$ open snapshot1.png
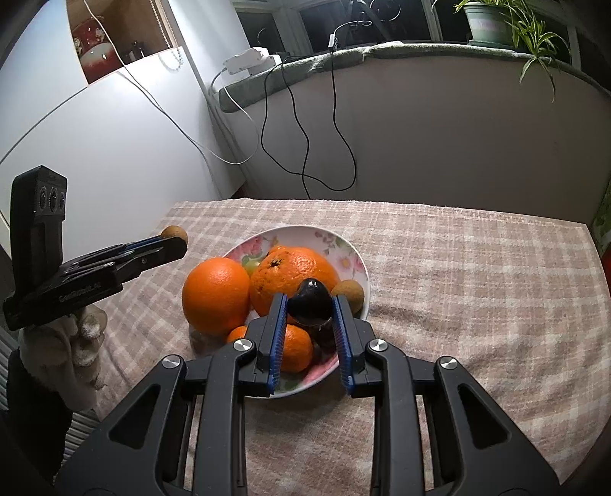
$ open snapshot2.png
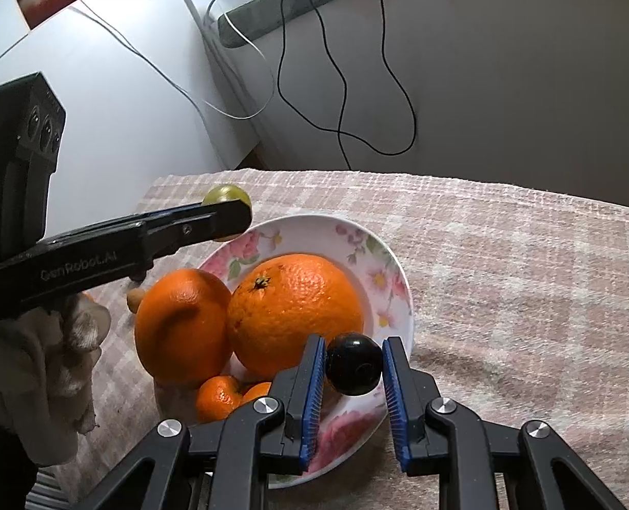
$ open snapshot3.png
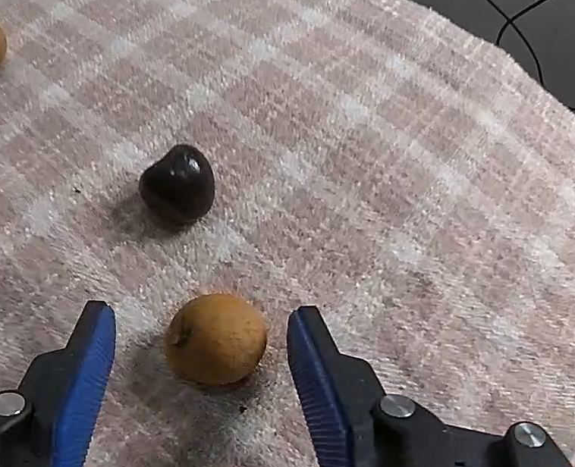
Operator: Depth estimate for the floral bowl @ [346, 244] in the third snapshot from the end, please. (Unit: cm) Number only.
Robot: 21.8
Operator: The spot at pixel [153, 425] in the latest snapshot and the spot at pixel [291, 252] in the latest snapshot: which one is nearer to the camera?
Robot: spot at pixel [153, 425] in the latest snapshot
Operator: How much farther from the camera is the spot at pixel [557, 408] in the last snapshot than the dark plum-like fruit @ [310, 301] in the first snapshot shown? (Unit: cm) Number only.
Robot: 2.3
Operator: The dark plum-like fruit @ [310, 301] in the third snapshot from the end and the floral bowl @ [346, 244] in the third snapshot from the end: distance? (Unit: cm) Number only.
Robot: 11.4
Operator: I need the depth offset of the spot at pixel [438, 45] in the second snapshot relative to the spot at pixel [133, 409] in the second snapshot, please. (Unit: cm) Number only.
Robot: 14.6
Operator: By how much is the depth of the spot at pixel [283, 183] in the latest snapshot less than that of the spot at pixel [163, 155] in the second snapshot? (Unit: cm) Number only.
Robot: 37.0
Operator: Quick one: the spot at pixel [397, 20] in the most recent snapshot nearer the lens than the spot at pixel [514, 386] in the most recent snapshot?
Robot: No
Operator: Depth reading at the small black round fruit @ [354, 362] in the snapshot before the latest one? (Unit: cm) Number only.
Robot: 11.2
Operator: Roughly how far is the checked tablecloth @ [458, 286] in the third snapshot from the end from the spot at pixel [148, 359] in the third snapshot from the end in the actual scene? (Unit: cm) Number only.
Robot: 35.7
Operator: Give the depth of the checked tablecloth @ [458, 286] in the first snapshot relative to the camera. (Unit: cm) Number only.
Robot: 18.3
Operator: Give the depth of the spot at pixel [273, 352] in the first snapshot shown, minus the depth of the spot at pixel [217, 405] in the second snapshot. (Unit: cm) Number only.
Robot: -6.6
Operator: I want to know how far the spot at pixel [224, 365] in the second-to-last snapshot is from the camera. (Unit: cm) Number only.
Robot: 17.3
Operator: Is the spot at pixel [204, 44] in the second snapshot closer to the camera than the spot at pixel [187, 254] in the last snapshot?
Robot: No
